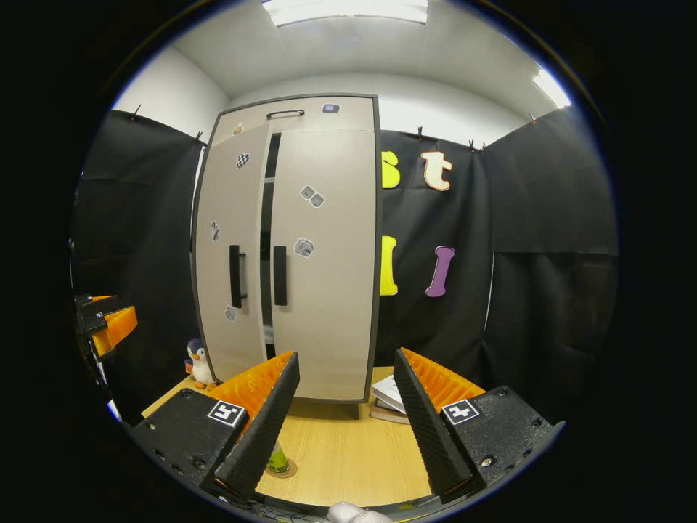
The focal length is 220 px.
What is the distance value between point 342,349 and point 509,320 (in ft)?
2.95

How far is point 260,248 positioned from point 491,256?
1.12 m

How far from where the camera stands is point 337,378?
0.49 metres

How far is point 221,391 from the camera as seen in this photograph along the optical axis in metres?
0.08

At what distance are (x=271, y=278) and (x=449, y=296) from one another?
0.91 metres

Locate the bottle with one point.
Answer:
[276, 459]

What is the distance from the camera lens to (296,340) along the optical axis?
48.0cm

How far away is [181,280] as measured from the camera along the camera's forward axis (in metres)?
0.96

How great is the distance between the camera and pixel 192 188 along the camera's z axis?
0.99 meters

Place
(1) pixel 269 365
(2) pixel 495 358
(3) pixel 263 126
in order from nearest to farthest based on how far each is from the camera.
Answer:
(1) pixel 269 365 → (3) pixel 263 126 → (2) pixel 495 358

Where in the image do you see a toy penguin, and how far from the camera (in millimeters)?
(197, 361), 607 millimeters

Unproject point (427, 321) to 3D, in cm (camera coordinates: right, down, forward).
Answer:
(40.9, 34.1, 104.2)

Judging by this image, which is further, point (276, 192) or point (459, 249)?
point (459, 249)

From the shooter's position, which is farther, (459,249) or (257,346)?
(459,249)

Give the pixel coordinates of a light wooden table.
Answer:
(348,450)

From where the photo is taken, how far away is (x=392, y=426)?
0.46m

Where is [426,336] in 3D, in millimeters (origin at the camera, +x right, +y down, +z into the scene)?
(417, 440, 1043)

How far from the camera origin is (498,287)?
3.130 ft

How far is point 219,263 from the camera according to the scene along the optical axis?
1.555ft

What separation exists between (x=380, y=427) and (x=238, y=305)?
1.886ft
